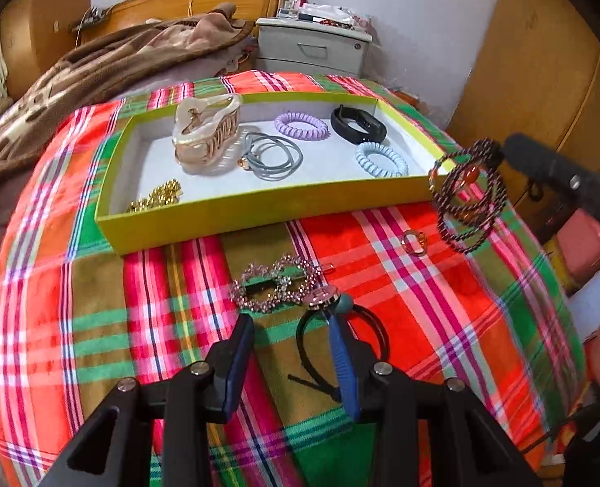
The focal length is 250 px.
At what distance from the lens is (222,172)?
18.2cm

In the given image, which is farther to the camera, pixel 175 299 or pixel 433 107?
pixel 433 107

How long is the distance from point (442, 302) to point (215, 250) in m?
0.151

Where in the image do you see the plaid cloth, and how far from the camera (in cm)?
[437, 301], 14.6 cm

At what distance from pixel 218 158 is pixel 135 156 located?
81 mm

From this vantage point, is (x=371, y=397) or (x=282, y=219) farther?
(x=282, y=219)

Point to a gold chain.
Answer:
[157,197]

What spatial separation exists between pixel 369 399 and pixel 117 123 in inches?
13.99

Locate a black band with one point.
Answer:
(358, 124)

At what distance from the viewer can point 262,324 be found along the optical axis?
125mm

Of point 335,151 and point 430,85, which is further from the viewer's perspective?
point 430,85

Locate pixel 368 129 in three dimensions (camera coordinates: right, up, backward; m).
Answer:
(0.077, 0.128, -0.255)

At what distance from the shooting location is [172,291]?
126 millimetres

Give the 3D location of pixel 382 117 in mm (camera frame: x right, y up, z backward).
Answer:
(101, 153, -265)

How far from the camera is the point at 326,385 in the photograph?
0.356ft

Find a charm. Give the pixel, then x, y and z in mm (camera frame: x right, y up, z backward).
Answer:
(326, 297), at (14, -28, -128)

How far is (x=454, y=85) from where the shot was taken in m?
0.973

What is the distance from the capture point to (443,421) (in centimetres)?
5.5

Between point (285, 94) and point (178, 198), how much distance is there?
0.521 feet

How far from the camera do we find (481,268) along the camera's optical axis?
172mm

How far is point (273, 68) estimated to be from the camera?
2.501ft

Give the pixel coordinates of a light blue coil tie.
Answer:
(380,158)

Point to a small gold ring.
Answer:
[414, 241]
